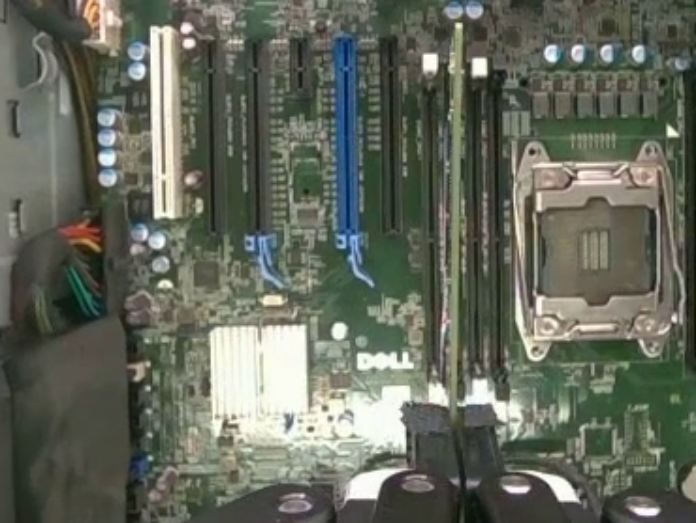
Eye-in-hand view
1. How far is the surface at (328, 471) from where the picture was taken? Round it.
It's about 36 cm away.
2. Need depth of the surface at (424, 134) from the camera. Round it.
Maybe 34 cm.
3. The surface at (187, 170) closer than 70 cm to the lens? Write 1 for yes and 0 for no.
1
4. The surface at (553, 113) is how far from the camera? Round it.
About 34 cm.
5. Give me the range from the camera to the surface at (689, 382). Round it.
Estimated at 35 cm.
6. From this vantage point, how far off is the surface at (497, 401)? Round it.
Estimated at 35 cm.
